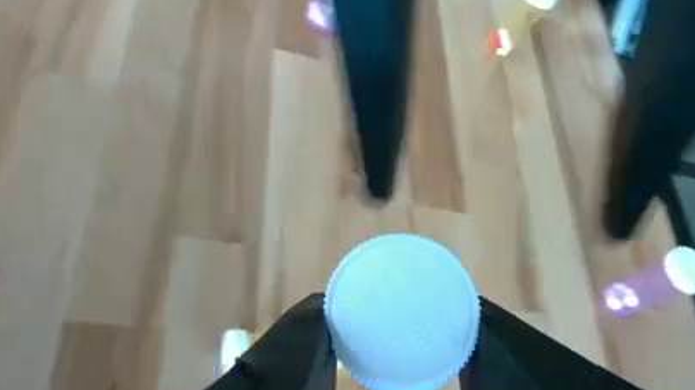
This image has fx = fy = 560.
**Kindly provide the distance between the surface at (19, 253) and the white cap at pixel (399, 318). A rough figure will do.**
9in

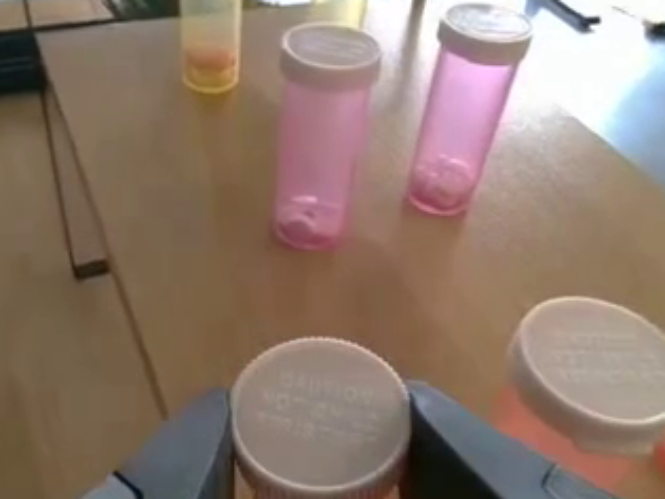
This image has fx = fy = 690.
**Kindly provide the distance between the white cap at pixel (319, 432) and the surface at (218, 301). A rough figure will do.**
4in

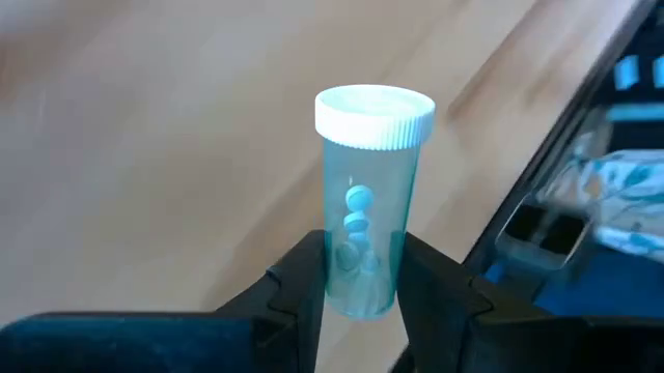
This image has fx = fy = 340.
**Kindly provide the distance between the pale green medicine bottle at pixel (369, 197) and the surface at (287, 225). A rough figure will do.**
3in

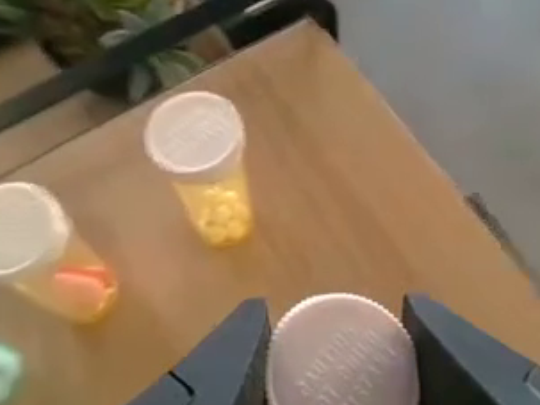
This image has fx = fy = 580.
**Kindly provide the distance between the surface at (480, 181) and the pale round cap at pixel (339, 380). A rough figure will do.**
51in

